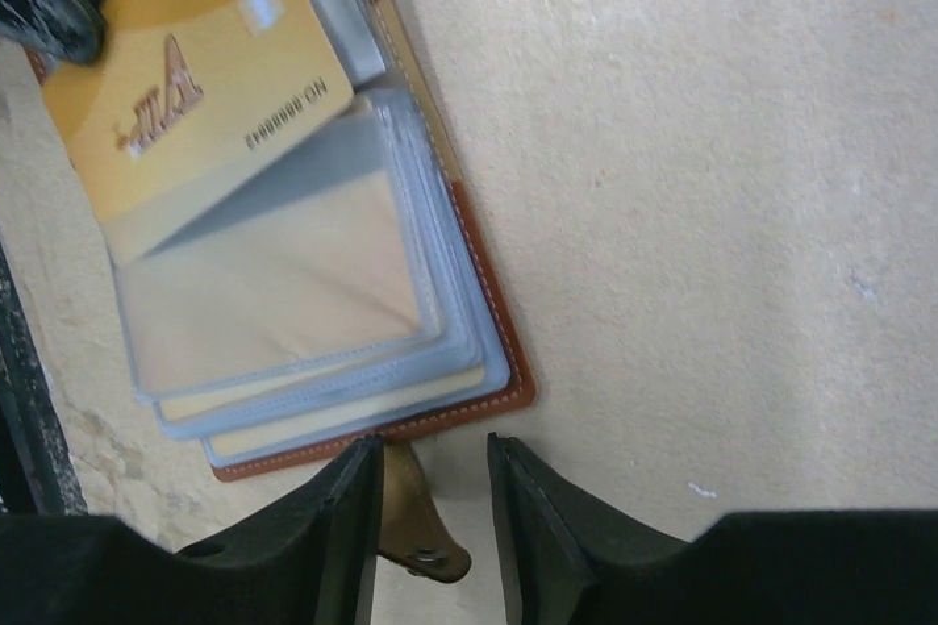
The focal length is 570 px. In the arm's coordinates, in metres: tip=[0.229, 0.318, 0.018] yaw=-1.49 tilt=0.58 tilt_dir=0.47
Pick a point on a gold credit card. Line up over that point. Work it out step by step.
Gold credit card: at (216, 82)
Going straight down, the gripper lands at: (447, 443)
Gap right in the picture ~ -0.049 m
Gap up in the picture ~ 0.092 m
Picture right, in the arm's axes = (cos(yaw), sin(yaw)) = (cos(-1.49), sin(-1.49)) = (0.081, -0.997)
Picture up, in the arm's axes = (-sin(yaw), cos(yaw)) = (0.997, 0.081)
Move = gap right * picture right + gap up * picture up = -0.049 * (0.081, -0.997) + 0.092 * (0.997, 0.081) = (0.088, 0.056) m
New position = tip + move = (0.229, 0.318) + (0.088, 0.056) = (0.317, 0.374) m
Distance to move = sqrt(0.088**2 + 0.056**2) = 0.104 m
Lined up before the move (within 0.02 m)? 0.104 >= 0.02, so no
